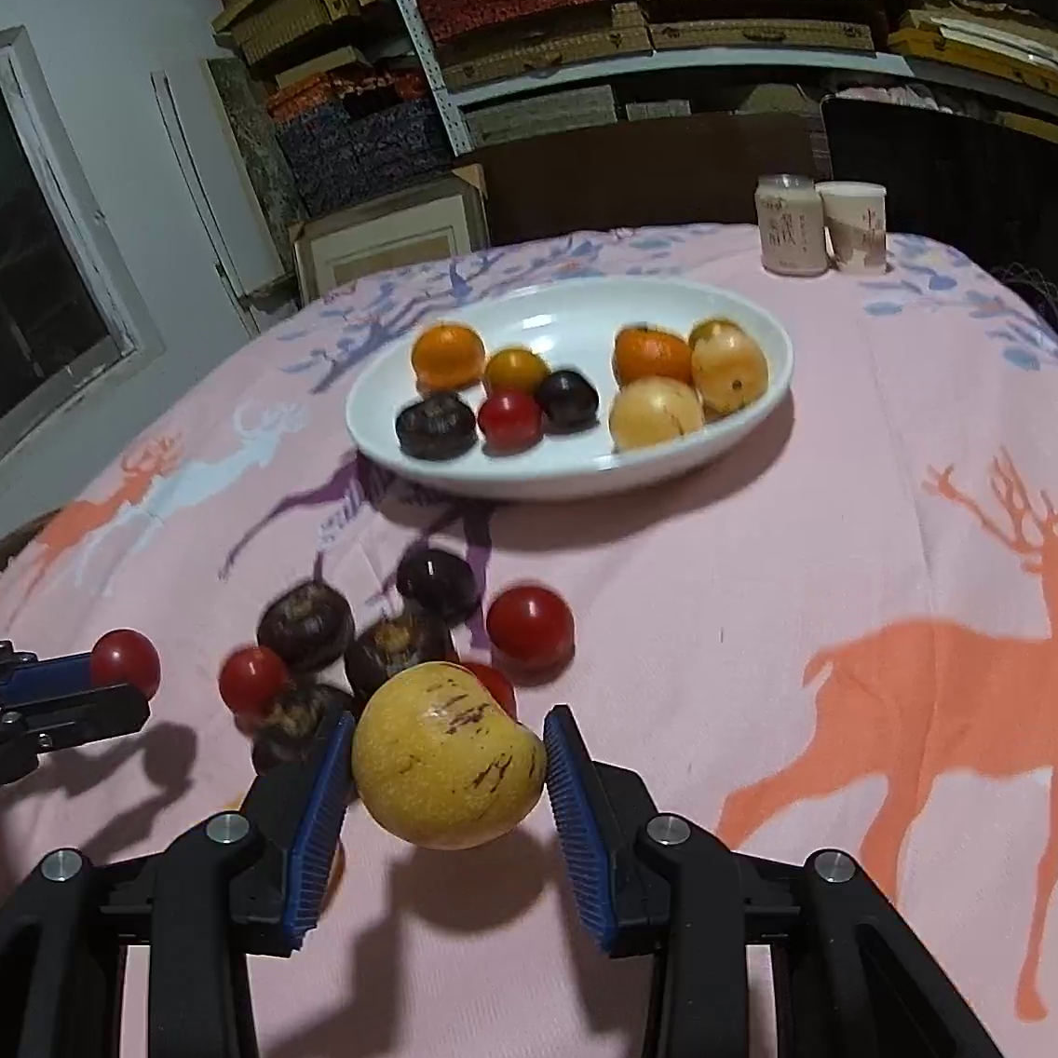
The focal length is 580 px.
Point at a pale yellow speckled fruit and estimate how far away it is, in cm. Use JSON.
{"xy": [449, 771], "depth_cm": 10.2}
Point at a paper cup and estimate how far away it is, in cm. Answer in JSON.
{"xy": [853, 204], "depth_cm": 32.7}
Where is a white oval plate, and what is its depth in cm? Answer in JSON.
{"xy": [568, 321], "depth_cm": 38.5}
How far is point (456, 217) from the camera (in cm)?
128.0
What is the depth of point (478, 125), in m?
1.16
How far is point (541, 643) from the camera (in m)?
0.18
